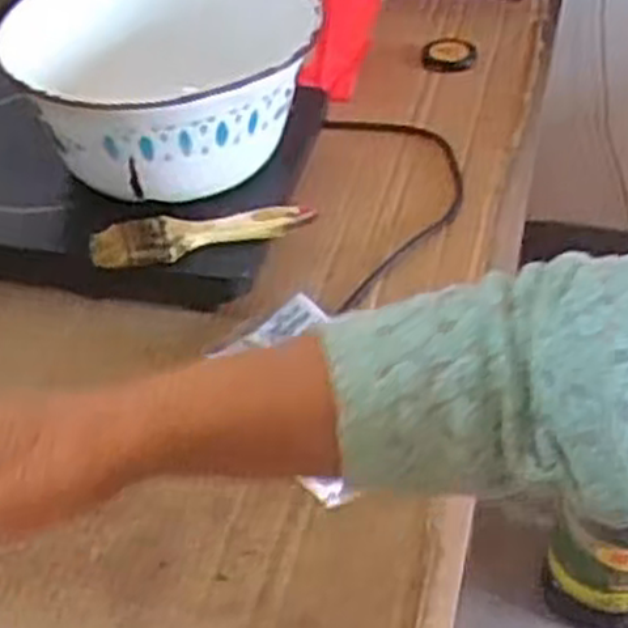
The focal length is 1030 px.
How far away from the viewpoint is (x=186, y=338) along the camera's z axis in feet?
2.59

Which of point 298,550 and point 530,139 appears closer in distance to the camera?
point 298,550

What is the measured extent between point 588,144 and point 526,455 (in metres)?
1.08

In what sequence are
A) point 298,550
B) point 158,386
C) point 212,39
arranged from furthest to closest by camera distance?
point 212,39 > point 298,550 > point 158,386

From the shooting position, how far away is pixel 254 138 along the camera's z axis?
789 millimetres

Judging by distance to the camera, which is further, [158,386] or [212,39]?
[212,39]

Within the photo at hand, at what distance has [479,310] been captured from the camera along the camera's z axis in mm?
415

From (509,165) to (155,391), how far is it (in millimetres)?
640

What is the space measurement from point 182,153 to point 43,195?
143 mm

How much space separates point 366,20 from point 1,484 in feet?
2.75

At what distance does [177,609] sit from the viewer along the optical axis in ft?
1.98

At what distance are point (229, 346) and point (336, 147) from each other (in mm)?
249

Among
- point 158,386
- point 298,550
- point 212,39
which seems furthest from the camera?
point 212,39

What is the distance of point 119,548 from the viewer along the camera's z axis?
0.63 meters

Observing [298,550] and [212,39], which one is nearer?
[298,550]

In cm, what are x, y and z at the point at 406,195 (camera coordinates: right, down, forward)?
(7.6, -10.0, 89.7)

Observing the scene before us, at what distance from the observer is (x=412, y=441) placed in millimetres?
417

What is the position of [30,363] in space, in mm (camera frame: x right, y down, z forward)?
(-214, 37, 758)

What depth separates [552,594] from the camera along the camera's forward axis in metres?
1.46

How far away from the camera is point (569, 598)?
144.8 centimetres

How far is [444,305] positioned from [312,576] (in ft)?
0.82

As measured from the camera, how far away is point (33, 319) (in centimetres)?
80.8

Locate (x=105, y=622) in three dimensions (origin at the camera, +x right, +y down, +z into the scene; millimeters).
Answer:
(-123, 182, 591)
